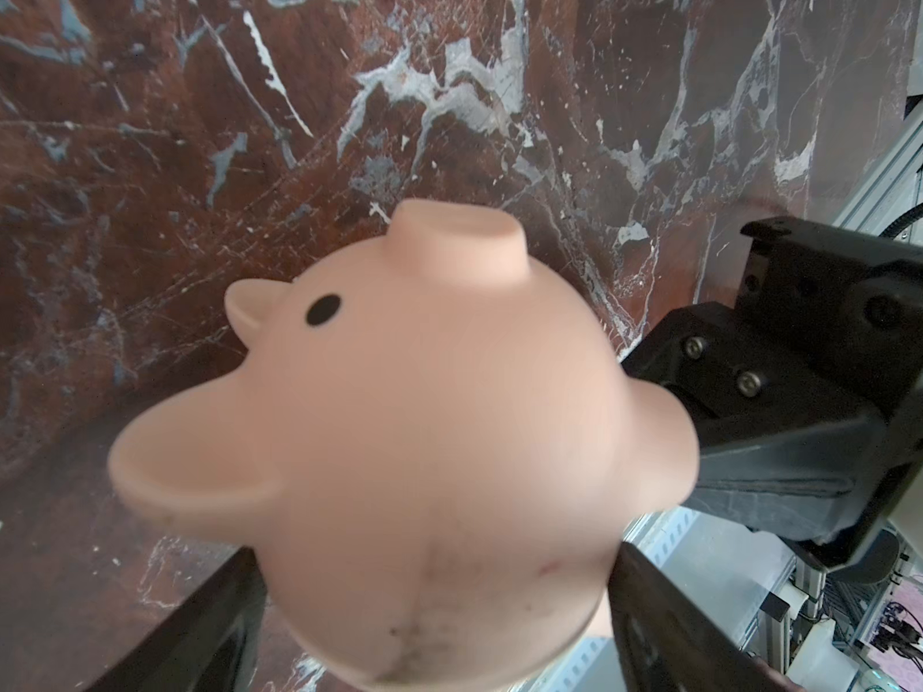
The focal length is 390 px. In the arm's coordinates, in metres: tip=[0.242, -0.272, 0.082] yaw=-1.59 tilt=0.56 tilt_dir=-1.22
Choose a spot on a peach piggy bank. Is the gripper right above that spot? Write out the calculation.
Peach piggy bank: pixel (432, 450)
Where the gripper would land: (436, 564)
Gap right in the picture: about -0.012 m
Gap up in the picture: about 0.043 m
Picture right, in the arm's axes = (cos(yaw), sin(yaw)) = (cos(-1.59), sin(-1.59)) = (-0.019, -1.000)
Picture up, in the arm's axes = (-sin(yaw), cos(yaw)) = (1.000, -0.019)
Move = gap right * picture right + gap up * picture up = -0.012 * (-0.019, -1.000) + 0.043 * (1.000, -0.019) = (0.043, 0.011) m
Goal = tip + move = (0.242, -0.272) + (0.043, 0.011) = (0.285, -0.261) m
Length of the move = sqrt(0.043^2 + 0.011^2) = 0.044 m
Lined up (within 0.02 m)? 0.044 >= 0.02, so no
